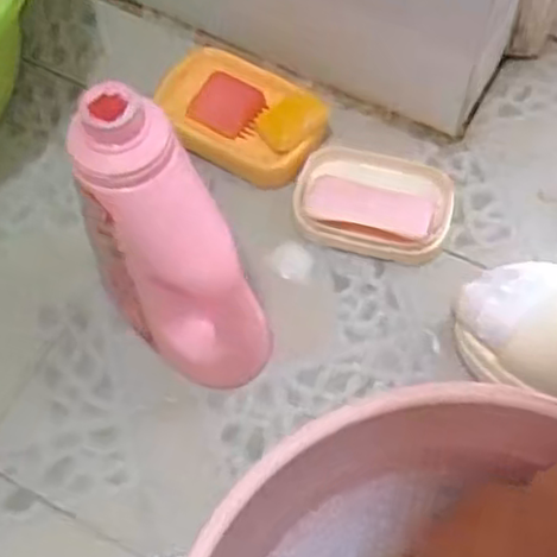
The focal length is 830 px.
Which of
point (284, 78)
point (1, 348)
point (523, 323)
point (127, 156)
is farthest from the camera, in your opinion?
point (284, 78)

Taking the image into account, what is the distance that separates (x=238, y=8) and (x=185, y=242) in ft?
0.926

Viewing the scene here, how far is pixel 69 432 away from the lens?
573 mm

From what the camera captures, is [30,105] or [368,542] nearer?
[368,542]

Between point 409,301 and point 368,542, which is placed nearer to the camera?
point 368,542

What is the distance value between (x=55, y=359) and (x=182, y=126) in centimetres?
21.3

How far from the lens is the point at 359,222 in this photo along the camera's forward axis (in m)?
0.620

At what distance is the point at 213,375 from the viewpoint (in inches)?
22.57

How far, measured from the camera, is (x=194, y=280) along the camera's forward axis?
503 millimetres

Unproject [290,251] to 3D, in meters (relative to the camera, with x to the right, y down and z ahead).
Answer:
(0.009, -0.021, 0.638)

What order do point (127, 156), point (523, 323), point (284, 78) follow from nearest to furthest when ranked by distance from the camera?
point (127, 156) < point (523, 323) < point (284, 78)

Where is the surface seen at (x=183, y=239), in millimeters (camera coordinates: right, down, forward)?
(-55, -23, 491)

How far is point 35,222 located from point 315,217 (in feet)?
0.727

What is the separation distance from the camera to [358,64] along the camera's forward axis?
2.214 feet

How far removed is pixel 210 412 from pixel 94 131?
0.736ft

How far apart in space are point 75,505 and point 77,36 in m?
0.421

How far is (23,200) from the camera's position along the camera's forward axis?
0.673m

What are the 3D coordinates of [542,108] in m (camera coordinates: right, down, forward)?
(0.222, -0.143, 0.691)

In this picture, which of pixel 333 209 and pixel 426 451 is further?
pixel 333 209

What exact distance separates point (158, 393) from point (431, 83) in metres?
0.318

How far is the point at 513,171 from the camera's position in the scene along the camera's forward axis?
26.19 inches

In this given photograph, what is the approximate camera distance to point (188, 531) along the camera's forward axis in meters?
0.549

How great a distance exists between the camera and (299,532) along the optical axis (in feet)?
1.620
